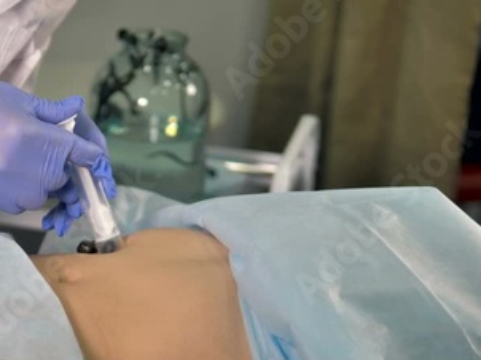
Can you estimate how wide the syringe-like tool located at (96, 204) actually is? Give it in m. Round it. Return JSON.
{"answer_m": 0.02}
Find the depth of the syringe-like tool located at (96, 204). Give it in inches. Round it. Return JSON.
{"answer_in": 47}
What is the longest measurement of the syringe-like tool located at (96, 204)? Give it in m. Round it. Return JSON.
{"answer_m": 0.12}
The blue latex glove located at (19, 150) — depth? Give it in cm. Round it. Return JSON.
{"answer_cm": 115}
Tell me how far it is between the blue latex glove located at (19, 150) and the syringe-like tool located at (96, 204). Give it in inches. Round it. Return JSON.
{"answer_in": 4}
